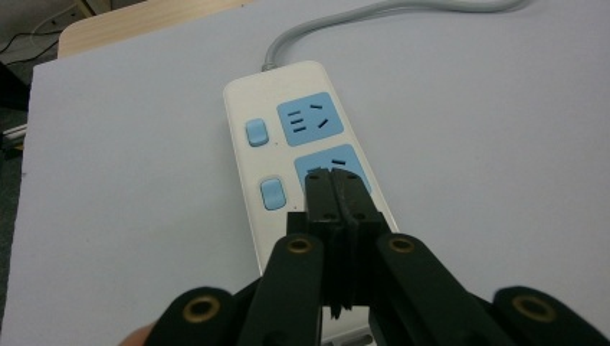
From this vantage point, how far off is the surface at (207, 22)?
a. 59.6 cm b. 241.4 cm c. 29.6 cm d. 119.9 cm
c
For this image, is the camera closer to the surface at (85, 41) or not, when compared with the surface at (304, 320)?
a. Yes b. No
b
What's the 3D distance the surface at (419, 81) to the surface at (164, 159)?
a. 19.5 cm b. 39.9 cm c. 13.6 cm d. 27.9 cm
a
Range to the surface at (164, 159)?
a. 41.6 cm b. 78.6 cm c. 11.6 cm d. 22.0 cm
d
